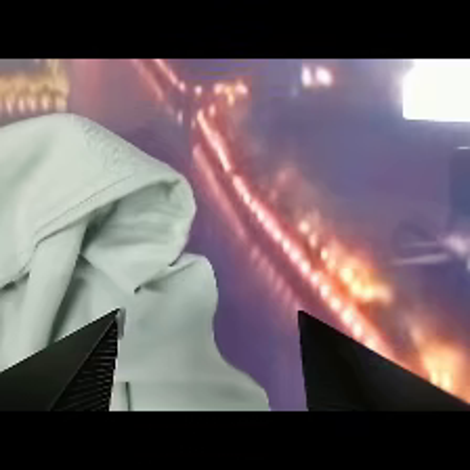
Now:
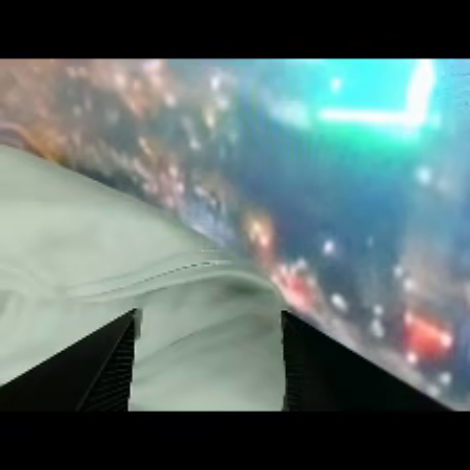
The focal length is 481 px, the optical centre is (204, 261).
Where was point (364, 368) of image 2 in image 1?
on the gripper
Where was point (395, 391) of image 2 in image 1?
on the gripper
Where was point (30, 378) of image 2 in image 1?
on the gripper
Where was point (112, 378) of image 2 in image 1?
on the gripper
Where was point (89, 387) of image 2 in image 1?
on the gripper
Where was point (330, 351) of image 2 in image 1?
on the gripper
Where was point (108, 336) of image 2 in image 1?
on the gripper
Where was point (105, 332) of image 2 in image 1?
on the gripper
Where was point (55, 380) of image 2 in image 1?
on the gripper
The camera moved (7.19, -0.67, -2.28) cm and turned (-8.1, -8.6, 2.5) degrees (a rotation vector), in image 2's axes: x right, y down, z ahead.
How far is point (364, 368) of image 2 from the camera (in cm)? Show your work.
Same point in image 1: it moves with the camera, so can't triangulate
Depth ≈ 14.6 cm
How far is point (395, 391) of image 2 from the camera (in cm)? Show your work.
Same point in image 1: it moves with the camera, so can't triangulate
Depth ≈ 13.1 cm
